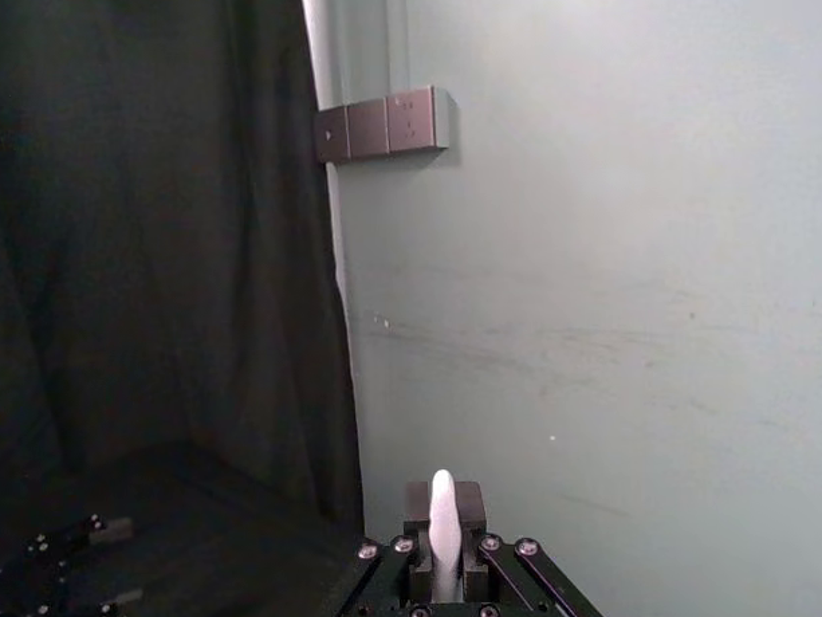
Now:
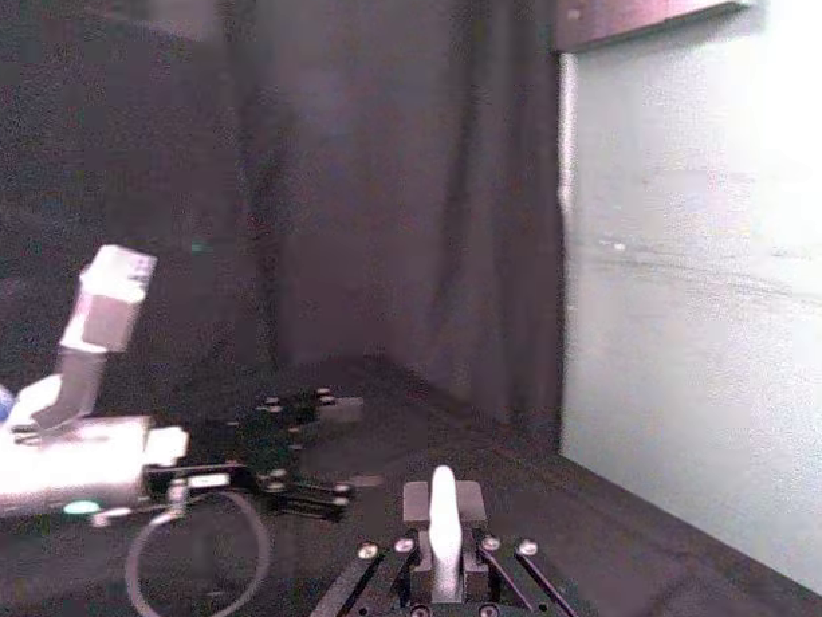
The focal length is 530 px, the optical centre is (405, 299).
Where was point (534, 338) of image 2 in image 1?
[326, 405]
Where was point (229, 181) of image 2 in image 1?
[1, 295]
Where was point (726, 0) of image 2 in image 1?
[429, 144]
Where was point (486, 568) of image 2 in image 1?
on the gripper
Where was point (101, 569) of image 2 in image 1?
out of view
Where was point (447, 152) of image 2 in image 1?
[231, 248]
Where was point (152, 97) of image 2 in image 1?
out of view
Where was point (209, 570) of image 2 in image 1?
out of view
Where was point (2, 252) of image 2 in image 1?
out of view
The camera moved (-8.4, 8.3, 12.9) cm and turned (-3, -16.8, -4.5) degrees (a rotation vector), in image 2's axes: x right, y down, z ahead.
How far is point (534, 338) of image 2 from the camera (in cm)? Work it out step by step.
Match in image 1: (326, 405)
Lens distortion: small
With the camera's turn undone = (326, 405) rotated by (3, 16.8, 4.5) degrees = (475, 376)
Disparity in x = 475 - 534 = -59 px
Pixels from centre = 475 - 405 = 70 px
Depth = (focal length × move right - pixels from centre × move ahead) / disparity = (530 × (-8.4) - 70 × 12.9) / (-59) = (-4452 - 903) / (-59) = -5355 / (-59) = 90.8 cm
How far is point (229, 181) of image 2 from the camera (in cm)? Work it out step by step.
Match in image 1: (1, 295)
Lens distortion: small
With the camera's turn undone = (1, 295) rotated by (3, 16.8, 4.5) degrees = (208, 248)
Disparity in y = 248 - 181 = 67 px
Pixels from centre = 248 - 299 = -51 px
Depth = (focal length × move down - pixels from centre × move ahead) / disparity = (530 × 8.3 - (-51) × 12.9) / 67 = (4399 - (-657.9)) / 67 = 5056.9 / 67 = 75.5 cm
